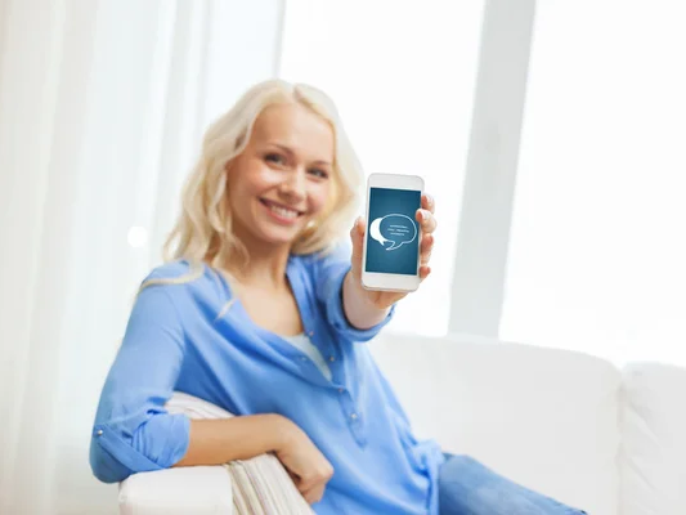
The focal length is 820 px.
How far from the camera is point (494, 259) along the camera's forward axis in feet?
7.44

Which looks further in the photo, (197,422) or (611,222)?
(611,222)

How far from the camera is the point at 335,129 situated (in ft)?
4.92

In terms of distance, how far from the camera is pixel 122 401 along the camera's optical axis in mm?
1188

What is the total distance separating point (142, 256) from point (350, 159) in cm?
74

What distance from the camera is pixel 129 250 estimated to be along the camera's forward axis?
201cm

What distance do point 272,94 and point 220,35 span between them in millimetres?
671

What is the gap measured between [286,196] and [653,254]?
1216 millimetres

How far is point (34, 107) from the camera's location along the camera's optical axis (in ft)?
6.39

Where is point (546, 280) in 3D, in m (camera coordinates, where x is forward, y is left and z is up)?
(2.24, -0.55, -0.06)

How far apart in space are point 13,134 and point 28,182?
12 centimetres

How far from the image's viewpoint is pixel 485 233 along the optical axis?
227 centimetres

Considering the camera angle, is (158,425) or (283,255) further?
(283,255)

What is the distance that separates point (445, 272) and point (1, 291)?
1.13 m

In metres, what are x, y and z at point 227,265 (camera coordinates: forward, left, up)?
(1.46, 0.21, -0.01)

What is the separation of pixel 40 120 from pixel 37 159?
0.09 metres

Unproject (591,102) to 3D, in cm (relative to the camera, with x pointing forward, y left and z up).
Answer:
(224, -68, 42)

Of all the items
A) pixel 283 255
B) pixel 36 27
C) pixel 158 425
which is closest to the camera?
pixel 158 425

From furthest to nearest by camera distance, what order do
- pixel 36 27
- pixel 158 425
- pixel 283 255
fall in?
pixel 36 27 → pixel 283 255 → pixel 158 425

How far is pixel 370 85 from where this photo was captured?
2.21 meters

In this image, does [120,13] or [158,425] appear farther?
[120,13]

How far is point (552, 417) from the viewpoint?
5.67ft

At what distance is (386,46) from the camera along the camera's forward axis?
2226 millimetres
